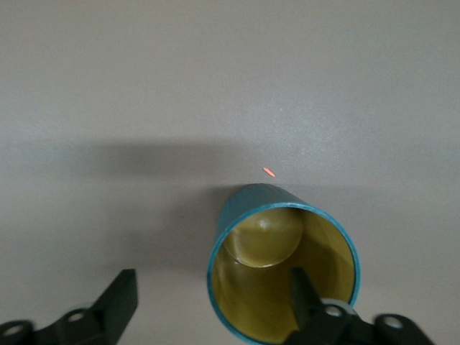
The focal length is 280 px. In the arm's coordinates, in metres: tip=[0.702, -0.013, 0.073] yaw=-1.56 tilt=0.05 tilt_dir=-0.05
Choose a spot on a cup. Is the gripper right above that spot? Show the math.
Cup: pixel (267, 287)
Spot straight below the gripper: (213, 274)
Error right in the picture ≈ 0.039 m
Error up in the picture ≈ -0.029 m
Picture right, in the arm's axes = (cos(yaw), sin(yaw)) = (cos(-1.56), sin(-1.56)) = (0.011, -1.000)
Picture up, in the arm's axes = (-sin(yaw), cos(yaw)) = (1.000, 0.011)
Move = error right · picture right + error up · picture up = 0.039 · (0.011, -1.000) + (-0.029) · (1.000, 0.011) = (-0.029, -0.039) m
Target = tip + move = (0.702, -0.013) + (-0.029, -0.039) = (0.673, -0.052) m
Length of the move = √((-0.029)² + (-0.039)²) = 0.049 m
Lined up (within 0.02 m)? 0.049 ≥ 0.02, so no
